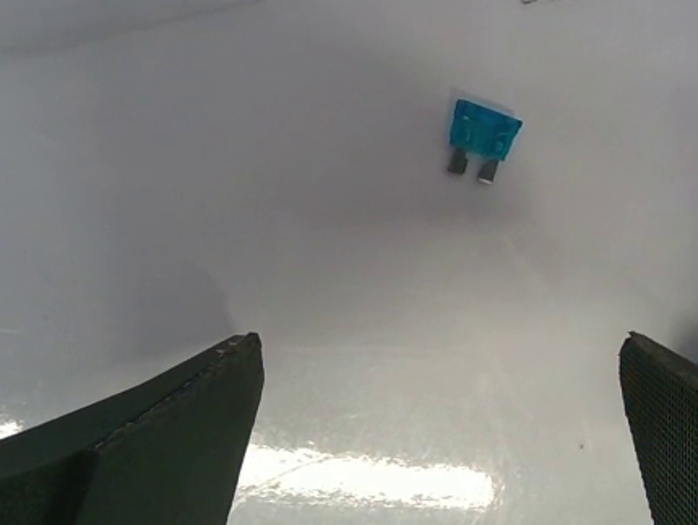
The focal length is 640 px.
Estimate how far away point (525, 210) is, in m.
0.185
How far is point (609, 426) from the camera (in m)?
0.215
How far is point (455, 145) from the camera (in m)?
0.170
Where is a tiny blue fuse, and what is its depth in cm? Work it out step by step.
Pixel: (484, 132)
Opposite edges: (450, 133), (507, 153)
Apparent span = sqrt((507 - 450)**2 + (153 - 133)**2) = 60 px
Actual span ~ 1.7 cm
Depth = focal length * actual span / apparent span = 640 * 1.7 / 60 = 18.1 cm
